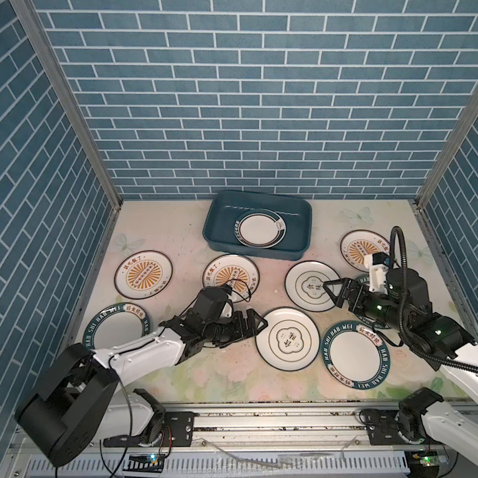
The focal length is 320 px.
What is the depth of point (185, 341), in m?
0.620
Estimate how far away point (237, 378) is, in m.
0.830
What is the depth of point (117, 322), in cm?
92.5
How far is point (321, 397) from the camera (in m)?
0.802
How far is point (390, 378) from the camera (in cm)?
82.7
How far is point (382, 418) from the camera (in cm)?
76.6
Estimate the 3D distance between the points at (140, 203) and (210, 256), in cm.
40.0
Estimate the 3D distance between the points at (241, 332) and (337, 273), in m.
0.407
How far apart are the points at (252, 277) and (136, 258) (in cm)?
39.2
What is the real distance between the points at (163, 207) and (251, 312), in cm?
64.4
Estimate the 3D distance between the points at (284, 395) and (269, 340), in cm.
14.4
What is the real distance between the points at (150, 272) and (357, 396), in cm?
69.8
